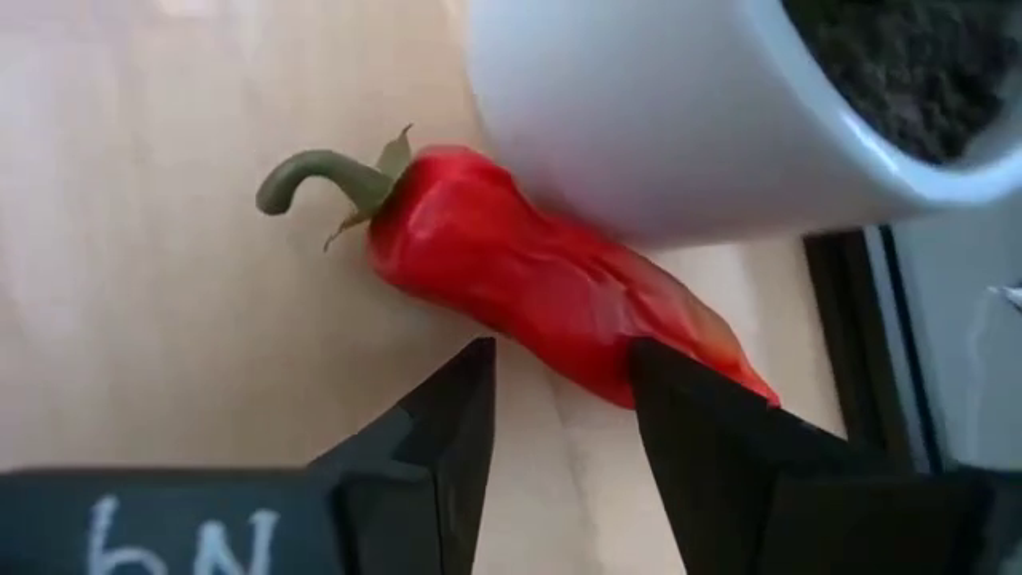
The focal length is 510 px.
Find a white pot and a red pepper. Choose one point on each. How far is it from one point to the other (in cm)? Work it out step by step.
White pot: at (705, 111), depth ≈ 8.6 cm
Red pepper: at (542, 273), depth ≈ 10.2 cm
Difference across the image ≈ 3.8 cm
Depth difference = 10.2 - 8.6 = 1.6 cm
Distance = √(difference across the image² + depth difference²) = √(3.8² + 1.6²) = 4.1 cm
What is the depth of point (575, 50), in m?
0.099
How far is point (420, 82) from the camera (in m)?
0.124
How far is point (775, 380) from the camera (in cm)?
16.9
